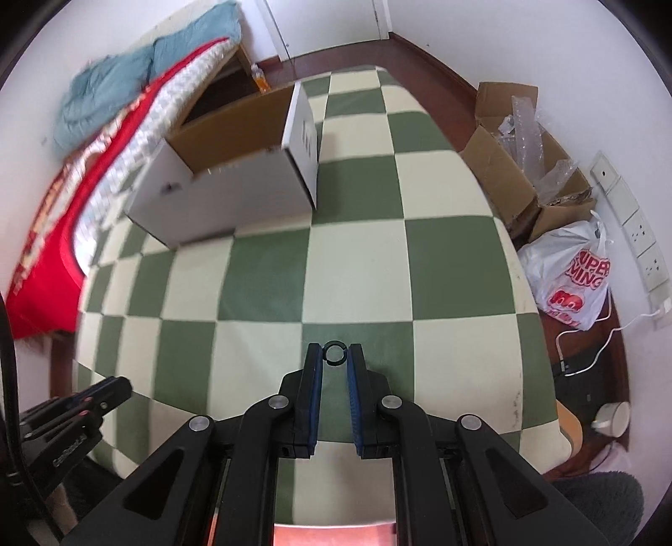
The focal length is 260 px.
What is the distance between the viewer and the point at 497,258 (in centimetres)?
16.4

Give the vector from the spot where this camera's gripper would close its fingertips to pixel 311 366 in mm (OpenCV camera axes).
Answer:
(-10, -5, -31)

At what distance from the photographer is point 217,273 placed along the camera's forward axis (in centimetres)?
21.5

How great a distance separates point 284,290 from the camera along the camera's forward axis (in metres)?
0.192

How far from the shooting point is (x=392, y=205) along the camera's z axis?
200mm

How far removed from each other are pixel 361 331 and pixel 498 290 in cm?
10.2

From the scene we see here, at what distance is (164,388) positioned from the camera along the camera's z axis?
18.4 cm

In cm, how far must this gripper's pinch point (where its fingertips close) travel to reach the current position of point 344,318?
4.8

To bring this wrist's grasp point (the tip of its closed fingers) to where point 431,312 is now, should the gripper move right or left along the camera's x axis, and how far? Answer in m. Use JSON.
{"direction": "right", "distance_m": 0.063}

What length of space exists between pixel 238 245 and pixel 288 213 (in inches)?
2.13

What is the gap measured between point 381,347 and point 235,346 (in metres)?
0.108

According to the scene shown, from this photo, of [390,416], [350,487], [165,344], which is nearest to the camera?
[390,416]

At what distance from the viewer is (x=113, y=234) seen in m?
0.308

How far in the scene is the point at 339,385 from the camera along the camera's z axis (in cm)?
15.8

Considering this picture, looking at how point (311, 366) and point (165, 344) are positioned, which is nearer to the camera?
point (311, 366)

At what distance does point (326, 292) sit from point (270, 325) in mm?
48

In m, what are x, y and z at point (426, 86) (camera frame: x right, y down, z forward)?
(0.479, -1.026, 0.986)

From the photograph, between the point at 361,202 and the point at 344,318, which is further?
the point at 361,202

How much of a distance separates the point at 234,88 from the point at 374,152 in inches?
80.81

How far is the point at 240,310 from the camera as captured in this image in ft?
0.639

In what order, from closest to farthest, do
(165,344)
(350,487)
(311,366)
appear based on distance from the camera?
(311,366) → (350,487) → (165,344)

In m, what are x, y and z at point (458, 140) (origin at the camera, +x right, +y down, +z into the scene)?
(0.480, -0.560, 0.806)

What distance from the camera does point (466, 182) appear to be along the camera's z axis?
0.636 ft

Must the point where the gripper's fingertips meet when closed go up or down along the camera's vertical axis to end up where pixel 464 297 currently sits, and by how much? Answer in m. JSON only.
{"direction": "up", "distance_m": 0.028}

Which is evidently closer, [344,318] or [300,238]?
[344,318]

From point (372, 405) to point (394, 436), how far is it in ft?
0.047

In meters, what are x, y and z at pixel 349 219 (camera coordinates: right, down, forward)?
(0.012, -0.052, 0.204)
